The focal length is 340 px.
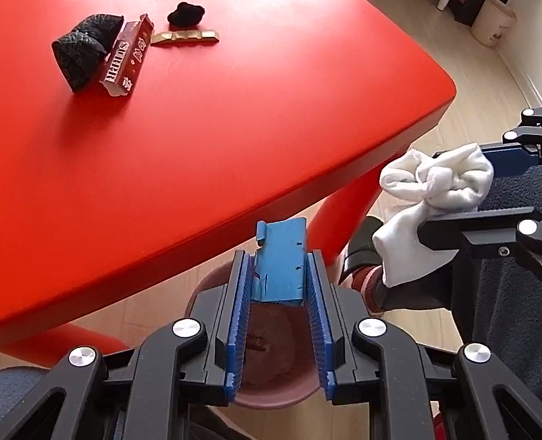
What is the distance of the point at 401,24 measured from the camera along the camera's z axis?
1234mm

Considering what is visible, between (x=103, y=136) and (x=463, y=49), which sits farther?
(x=463, y=49)

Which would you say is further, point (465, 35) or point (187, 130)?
point (465, 35)

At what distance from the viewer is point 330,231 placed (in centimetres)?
57.3

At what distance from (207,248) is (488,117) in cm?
128.1

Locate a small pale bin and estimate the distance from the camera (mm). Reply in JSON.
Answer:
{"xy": [493, 19], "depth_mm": 1201}

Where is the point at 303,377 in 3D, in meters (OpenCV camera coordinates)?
(0.046, 0.230, 0.463)

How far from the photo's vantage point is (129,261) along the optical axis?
6.78 inches

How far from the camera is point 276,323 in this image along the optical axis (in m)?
0.604

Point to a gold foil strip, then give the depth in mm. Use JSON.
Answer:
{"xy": [187, 39], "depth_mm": 250}

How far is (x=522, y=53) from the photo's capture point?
1183mm

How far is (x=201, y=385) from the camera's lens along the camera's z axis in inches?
2.75

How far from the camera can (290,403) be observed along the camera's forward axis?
1.251ft

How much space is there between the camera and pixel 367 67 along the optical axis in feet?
0.906

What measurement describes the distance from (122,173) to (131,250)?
0.050 metres

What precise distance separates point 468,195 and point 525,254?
0.045m

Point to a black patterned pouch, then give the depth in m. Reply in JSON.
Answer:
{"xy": [85, 56], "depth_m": 0.191}

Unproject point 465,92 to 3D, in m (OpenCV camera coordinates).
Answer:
(0.755, -0.470, 1.102)

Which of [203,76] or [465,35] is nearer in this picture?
[203,76]

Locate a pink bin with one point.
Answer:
(267, 387)

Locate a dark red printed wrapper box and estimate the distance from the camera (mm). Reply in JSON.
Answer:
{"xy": [125, 59], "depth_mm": 216}

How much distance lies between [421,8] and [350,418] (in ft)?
5.784
